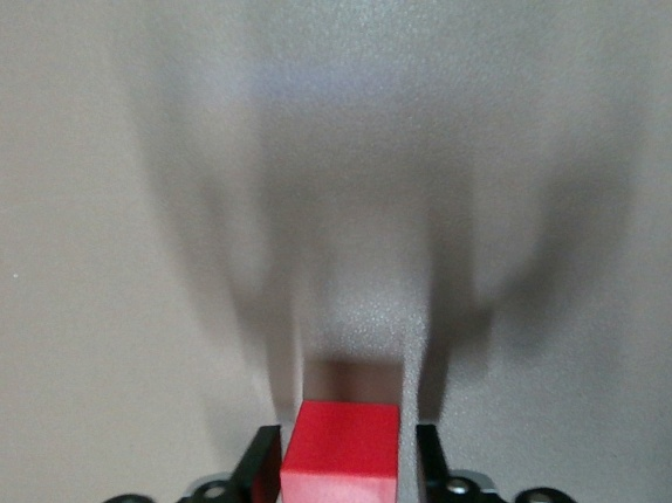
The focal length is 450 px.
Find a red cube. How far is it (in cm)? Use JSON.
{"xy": [340, 470], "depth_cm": 12.7}
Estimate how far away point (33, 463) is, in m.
0.185
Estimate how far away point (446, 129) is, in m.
0.126
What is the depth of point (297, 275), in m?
0.146
